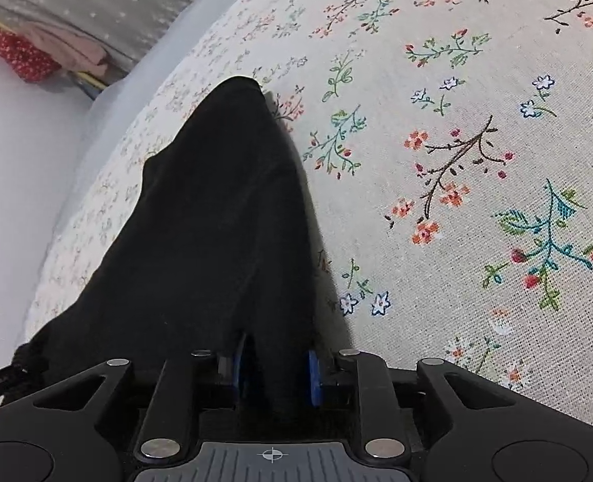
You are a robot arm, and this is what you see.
- I need the actual distance from the flowered sheet at (504,120) to point (365,360), not the on-screen one. Give it in centimetres.
- 12.6 centimetres
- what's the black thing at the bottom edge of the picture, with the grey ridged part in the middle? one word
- gripper
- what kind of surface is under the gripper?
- pale fabric with embroidered-looking flowers
- Let me know how far beyond point (365,360) point (469,165) sits along the viewing direction. Give it in centimetres.
- 6.1 centimetres
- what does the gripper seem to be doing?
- handling a black cloth
